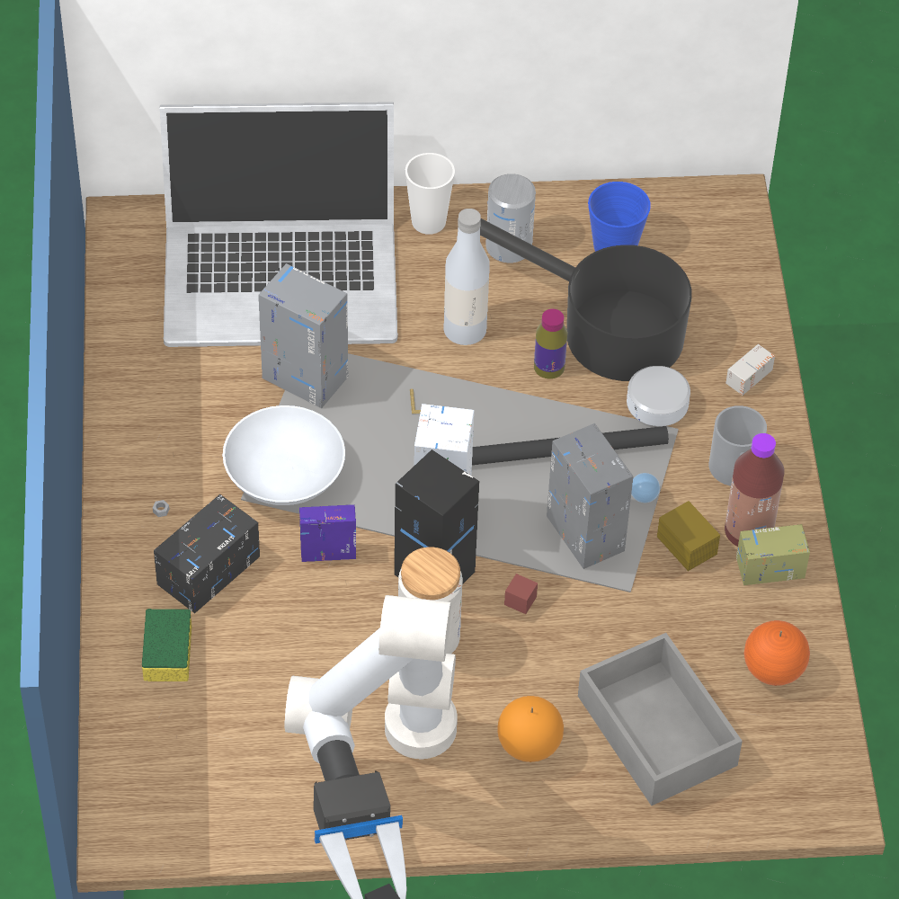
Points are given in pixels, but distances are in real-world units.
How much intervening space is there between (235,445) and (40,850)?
3.360 feet

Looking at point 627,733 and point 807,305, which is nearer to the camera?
point 627,733

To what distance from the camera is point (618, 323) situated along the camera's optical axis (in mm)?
4105

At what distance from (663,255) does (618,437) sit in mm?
285

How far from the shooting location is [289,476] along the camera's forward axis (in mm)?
3923

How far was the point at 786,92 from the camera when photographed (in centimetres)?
570.5

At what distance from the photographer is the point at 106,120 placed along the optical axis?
411.7 cm

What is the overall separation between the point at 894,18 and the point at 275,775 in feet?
9.059

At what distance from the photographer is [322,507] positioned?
3.794 meters

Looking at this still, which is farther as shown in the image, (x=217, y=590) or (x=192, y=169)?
(x=192, y=169)

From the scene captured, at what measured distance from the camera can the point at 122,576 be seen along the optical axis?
382.5 cm

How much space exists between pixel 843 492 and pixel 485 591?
1439 millimetres

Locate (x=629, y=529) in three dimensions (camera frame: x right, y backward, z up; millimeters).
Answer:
(239, -3886, -107)

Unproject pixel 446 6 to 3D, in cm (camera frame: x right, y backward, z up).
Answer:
(-0.4, -398.8, 60.2)

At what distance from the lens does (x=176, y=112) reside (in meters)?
4.072

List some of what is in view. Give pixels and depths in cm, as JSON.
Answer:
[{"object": "cup", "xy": [618, 214], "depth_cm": 419.3}, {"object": "laptop", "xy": [276, 214], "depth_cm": 418.1}]

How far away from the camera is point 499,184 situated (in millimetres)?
4102
